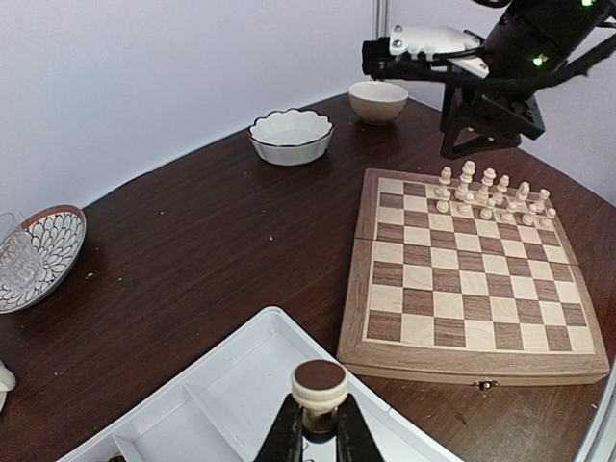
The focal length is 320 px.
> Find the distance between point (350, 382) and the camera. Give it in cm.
approx. 22.6 centimetres
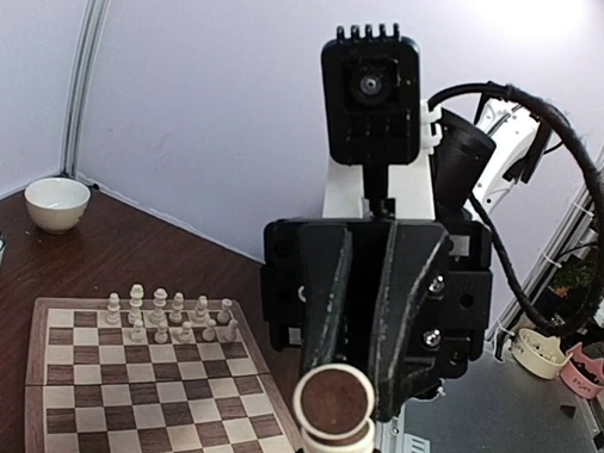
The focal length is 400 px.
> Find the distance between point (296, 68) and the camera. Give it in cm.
approx. 67.3 centimetres
